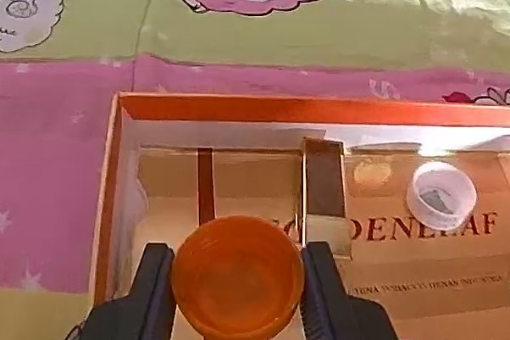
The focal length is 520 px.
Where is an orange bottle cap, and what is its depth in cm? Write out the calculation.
Position in the image: (237, 275)
Edge pixels: (192, 233), (284, 325)
Size in the image = sqrt((284 - 192)^2 + (325 - 233)^2) = 130 px
True size ≈ 3.0 cm
Depth = focal length * true size / size in the image = 520 * 3.0 / 130 = 12.0 cm
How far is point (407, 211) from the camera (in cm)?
21.5
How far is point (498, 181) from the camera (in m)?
0.231
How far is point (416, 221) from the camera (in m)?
0.212
